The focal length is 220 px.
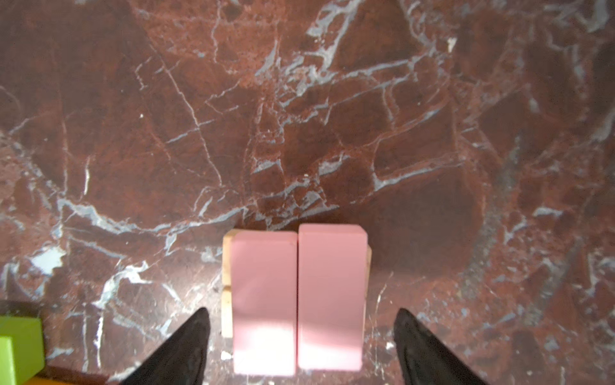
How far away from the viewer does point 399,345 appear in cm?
8.9

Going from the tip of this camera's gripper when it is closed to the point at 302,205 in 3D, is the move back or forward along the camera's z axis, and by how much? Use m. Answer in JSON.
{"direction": "forward", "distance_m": 0.027}

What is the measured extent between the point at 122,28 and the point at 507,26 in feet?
0.648

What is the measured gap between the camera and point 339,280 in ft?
0.312

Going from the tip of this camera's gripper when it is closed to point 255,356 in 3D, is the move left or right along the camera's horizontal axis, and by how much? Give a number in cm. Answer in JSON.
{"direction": "left", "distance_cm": 1.9}

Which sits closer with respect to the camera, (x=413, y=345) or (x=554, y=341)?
(x=413, y=345)

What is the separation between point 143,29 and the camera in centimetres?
11.4

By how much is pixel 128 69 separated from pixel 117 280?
0.372ft

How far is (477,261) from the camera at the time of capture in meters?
0.122

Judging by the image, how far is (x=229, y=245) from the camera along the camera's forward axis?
4.33 inches

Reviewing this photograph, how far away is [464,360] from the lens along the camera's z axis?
0.423ft

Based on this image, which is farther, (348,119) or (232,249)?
(348,119)

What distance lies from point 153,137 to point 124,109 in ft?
0.069

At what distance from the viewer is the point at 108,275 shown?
0.130m

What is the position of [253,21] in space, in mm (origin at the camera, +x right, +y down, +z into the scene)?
(-24, -83, 112)

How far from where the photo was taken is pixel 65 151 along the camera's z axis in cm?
12.2

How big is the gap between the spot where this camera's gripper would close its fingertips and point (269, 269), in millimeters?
23

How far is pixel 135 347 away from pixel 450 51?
23.9 centimetres

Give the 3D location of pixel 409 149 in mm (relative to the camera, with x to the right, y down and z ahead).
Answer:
(59, -22, 117)

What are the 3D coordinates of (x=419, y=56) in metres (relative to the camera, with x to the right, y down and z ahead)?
(0.062, -0.066, 0.112)

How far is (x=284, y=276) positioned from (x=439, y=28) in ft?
0.450

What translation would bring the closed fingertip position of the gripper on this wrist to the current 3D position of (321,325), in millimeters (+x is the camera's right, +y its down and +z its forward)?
(11, 5, 3)

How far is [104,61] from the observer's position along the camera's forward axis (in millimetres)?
116

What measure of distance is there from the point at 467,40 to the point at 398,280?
0.124m
